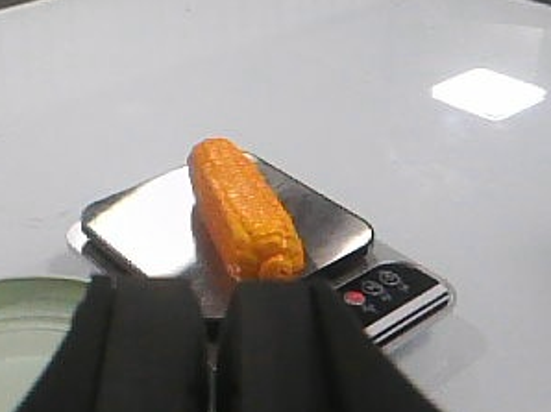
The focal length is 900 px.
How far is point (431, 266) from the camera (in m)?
0.570
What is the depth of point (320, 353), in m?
0.100
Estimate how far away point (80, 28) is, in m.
0.929
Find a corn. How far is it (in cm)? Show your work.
Pixel: (243, 213)
Opposite edges: (208, 229), (275, 195)
Size in the image = √((275 − 208)² + (229 − 195)²) = 75 px
True size ≈ 4.2 cm
Depth = focal length × true size / size in the image = 900 × 4.2 / 75 = 50.4 cm
